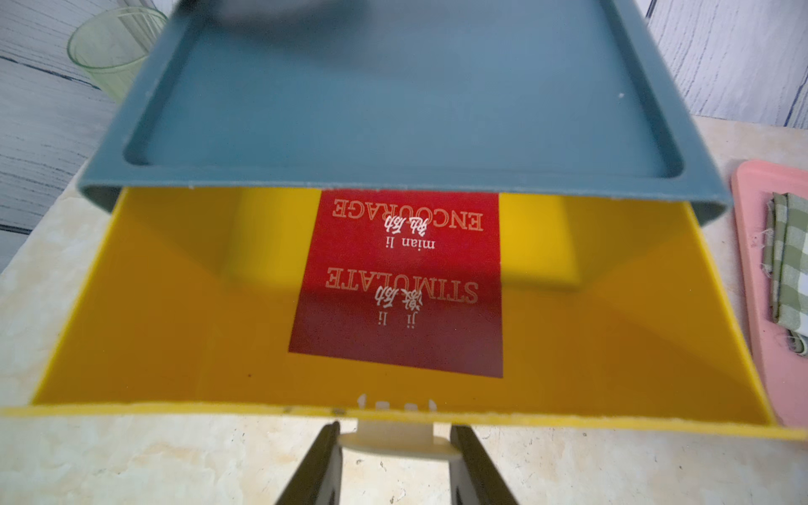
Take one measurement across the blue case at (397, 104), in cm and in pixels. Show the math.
Real span: about 18.5 cm
Endpoints: (126, 99), (687, 111)
Span in the image = sqrt((687 - 126)^2 + (111 - 99)^2) = 561 px
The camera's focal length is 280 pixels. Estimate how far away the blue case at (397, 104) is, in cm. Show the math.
Distance = focal length * real span / span in the image = 280 * 18.5 / 561 = 9.2 cm
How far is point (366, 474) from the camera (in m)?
0.24
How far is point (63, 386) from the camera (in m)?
0.08
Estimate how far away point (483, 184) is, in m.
0.08
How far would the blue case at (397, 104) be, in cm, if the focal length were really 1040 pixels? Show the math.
Distance = focal length * real span / span in the image = 1040 * 18.5 / 561 = 34.3 cm
